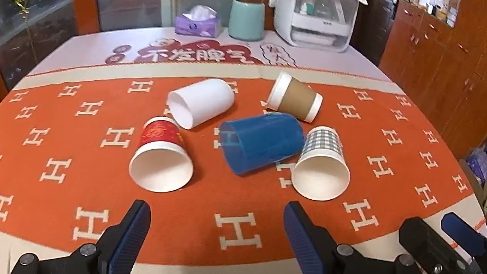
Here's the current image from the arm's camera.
After turning the picture upside down, would the white cup near (201, 102) end up nearer the bottom edge than the red cup near (161, 150)?
A: yes B: no
Answer: A
If a robot planned a grasp for the white plastic cabinet near (316, 13) assuming it was the size of the red cup near (161, 150), would it overestimate or underestimate the object's width?
A: overestimate B: underestimate
Answer: B
